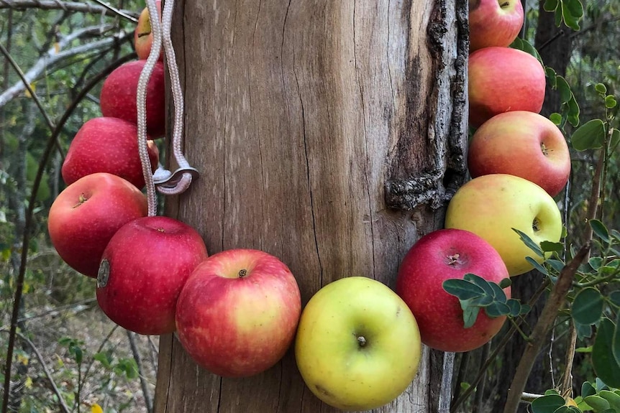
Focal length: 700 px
the green apple @ 504,215 estimated length (inches): 2.8
the green apple @ 504,215 to the green leaf @ 462,289 straight line (inches): 3.1
the green leaf @ 462,289 maximum length (inches): 0.9
